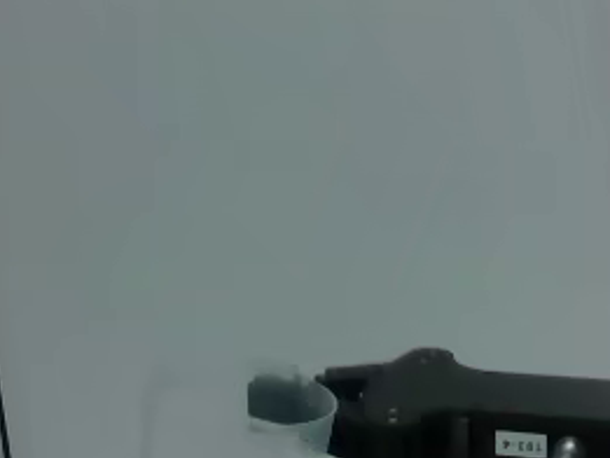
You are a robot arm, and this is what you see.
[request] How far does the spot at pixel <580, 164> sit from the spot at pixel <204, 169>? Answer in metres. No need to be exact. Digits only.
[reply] 0.21
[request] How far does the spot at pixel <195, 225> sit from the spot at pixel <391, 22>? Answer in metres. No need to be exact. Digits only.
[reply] 0.17
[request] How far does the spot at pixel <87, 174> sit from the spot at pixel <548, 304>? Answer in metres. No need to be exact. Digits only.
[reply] 0.28
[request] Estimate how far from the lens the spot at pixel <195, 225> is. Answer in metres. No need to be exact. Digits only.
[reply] 0.85
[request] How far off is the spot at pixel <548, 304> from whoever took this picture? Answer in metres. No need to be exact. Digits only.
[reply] 0.83
